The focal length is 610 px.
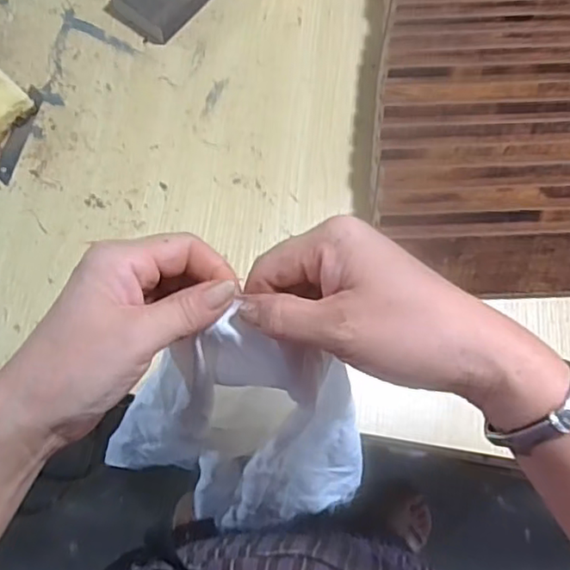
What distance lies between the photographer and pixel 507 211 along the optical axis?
49.1cm

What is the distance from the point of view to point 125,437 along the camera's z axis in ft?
1.63

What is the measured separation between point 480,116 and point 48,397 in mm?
412

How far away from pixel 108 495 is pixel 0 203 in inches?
37.66

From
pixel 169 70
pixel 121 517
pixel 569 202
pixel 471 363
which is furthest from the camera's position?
pixel 121 517

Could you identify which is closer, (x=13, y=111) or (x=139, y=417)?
(x=139, y=417)

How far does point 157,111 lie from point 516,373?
15.92 inches

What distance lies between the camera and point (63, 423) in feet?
0.89

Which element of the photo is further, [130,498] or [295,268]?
[130,498]

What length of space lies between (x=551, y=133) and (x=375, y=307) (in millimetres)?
334

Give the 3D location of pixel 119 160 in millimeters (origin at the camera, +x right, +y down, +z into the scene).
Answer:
(-150, -112, 528)

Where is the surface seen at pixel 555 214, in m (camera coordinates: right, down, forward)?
(0.210, -0.057, 0.497)

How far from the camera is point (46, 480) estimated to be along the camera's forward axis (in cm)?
123.7

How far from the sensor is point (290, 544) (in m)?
0.41

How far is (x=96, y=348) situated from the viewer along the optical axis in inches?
10.32

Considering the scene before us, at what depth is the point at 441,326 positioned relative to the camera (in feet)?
0.87

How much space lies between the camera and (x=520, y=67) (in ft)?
1.73

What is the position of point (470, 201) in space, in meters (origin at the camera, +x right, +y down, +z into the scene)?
(0.144, -0.067, 0.489)

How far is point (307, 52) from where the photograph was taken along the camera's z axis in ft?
1.91

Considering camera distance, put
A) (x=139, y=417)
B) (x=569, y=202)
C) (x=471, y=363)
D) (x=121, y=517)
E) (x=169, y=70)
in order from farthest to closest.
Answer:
1. (x=121, y=517)
2. (x=169, y=70)
3. (x=569, y=202)
4. (x=139, y=417)
5. (x=471, y=363)

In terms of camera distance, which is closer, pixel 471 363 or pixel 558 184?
pixel 471 363

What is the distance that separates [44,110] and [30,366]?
1.136ft

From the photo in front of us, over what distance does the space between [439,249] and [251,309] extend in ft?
0.78
